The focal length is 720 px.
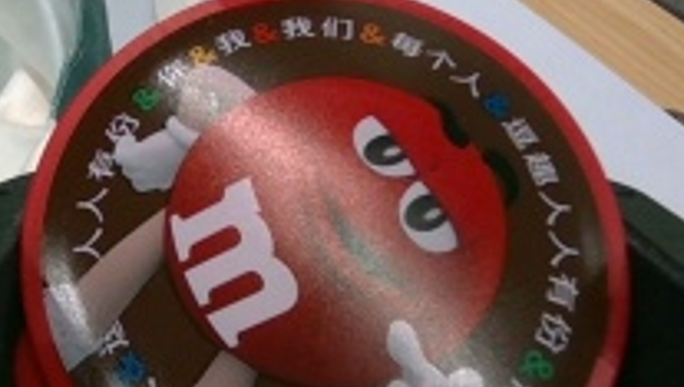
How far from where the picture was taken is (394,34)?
91mm

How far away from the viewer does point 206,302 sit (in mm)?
77

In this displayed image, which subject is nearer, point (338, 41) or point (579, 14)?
point (338, 41)

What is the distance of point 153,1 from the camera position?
0.362 m

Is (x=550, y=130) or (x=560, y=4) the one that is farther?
(x=560, y=4)

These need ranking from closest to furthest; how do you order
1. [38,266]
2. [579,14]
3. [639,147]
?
[38,266] → [639,147] → [579,14]

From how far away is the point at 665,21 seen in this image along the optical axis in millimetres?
450

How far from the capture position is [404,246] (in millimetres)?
83

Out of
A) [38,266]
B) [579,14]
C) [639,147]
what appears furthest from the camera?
[579,14]

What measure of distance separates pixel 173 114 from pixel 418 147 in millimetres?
29

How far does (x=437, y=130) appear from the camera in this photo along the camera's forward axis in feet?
0.288

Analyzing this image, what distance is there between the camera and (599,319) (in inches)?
3.24

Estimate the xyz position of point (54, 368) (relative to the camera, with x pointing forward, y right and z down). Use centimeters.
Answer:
(7.2, -3.0, 1.8)

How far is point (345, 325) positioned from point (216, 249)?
0.016 metres

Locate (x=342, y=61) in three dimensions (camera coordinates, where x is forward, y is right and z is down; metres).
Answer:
(0.089, 0.000, -0.016)

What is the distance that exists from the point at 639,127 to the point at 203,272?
1.117 ft

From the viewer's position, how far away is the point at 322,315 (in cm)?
7.9

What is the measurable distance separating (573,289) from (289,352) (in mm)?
32

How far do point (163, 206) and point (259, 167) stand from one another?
1.2cm

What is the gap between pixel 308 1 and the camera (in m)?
0.090

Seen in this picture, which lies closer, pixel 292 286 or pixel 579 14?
pixel 292 286

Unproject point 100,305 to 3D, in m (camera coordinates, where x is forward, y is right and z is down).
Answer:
(0.075, -0.026, 0.012)

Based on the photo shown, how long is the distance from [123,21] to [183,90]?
11.55 inches
